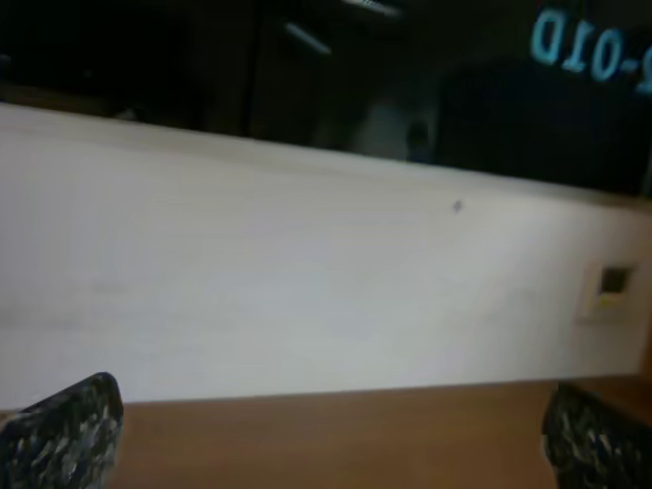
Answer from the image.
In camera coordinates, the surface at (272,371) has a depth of 27.3 in.
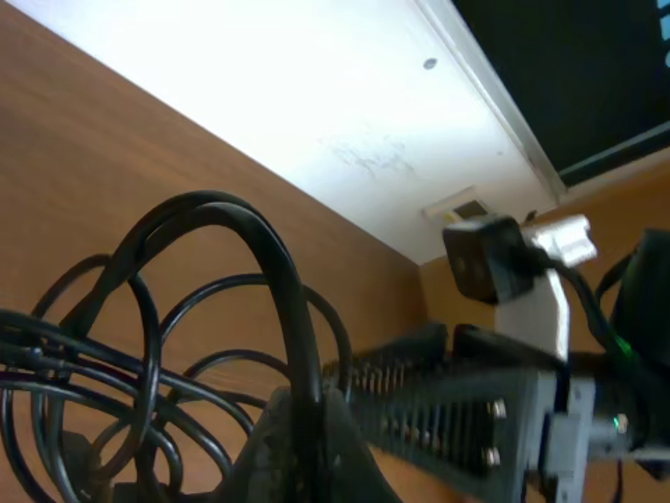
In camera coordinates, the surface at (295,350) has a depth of 3.5 in.
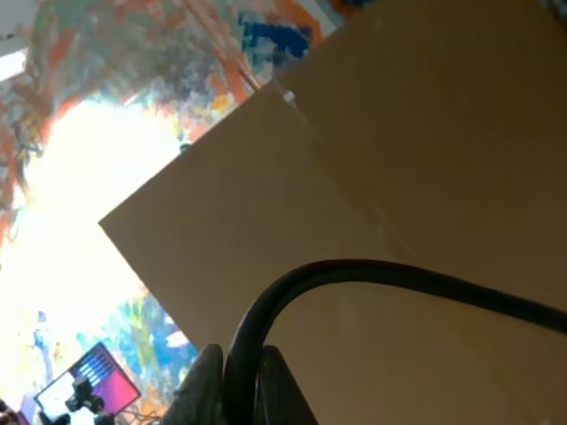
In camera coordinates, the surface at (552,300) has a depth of 32.8 in.
